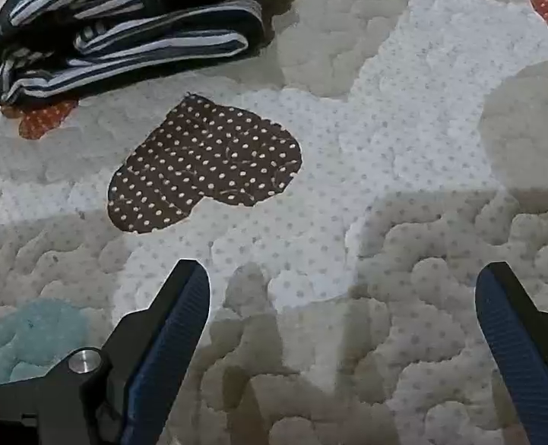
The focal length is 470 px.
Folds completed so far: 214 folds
[request] How far is the point at [22, 20] from me, looking through this camera? Spell it out.
[reply] Eighteen centimetres.
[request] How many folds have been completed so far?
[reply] 214 folds
[request] For this image, determine the depth of the heart-patterned quilt at [425, 77]. Spell it out.
[reply] Nineteen centimetres.
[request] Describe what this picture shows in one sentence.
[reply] A gripper's two dark fingers reach over a pale quilted cover printed with hearts and dots, with a folded striped cloth lying near the top left.
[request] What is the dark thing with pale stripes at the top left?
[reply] It is a folded piece of striped cloth.
[request] Tell me how far into the scene the point at [247, 143] sits, measured from the camera. Spell it out.
[reply] Nineteen centimetres.
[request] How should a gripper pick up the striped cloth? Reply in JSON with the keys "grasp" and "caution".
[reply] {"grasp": "pinch the folded layers together near an edge", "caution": "lift gently so it stays folded and the bedding underneath isn't caught"}
[request] Where along the depth axis is the point at [257, 425], counting from the camera? Spell it out.
[reply] Thirteen centimetres.
